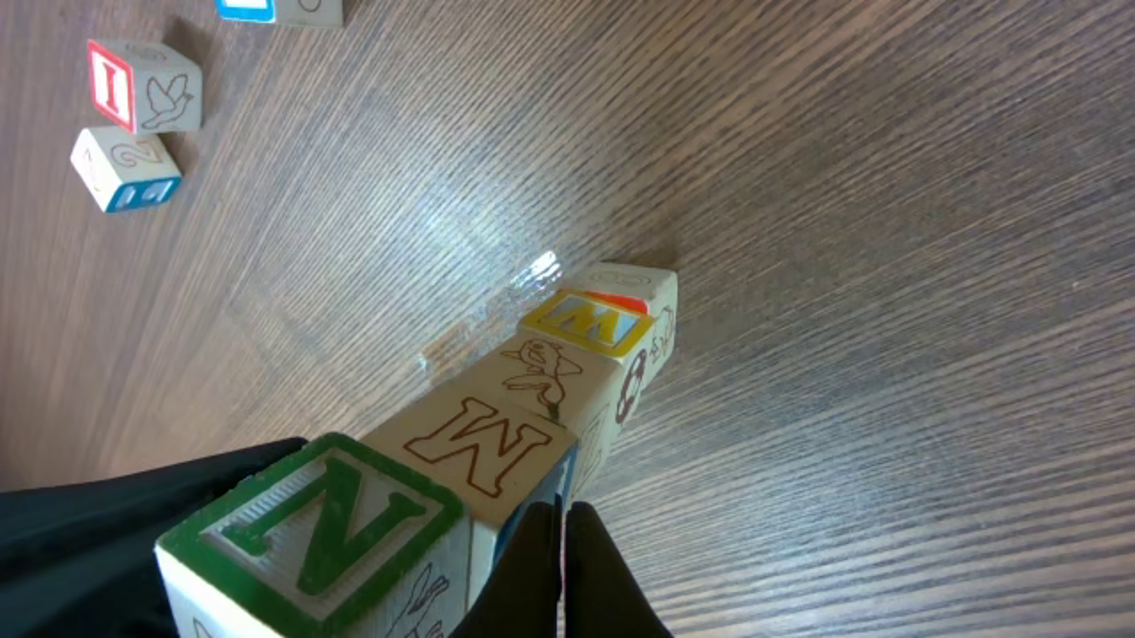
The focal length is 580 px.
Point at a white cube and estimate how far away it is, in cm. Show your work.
Position in the image: (125, 165)
Opposite edges: (87, 188), (159, 143)
Size in the image = sqrt((159 - 87)^2 + (188 - 143)^2) = 85 px
True size: about 3.9 cm
Depth = focal length * true size / size in the image = 580 * 3.9 / 85 = 26.6 cm
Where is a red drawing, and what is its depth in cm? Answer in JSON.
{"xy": [467, 435], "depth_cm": 10.3}
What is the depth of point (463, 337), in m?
0.240
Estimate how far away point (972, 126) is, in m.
0.138
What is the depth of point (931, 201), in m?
0.147
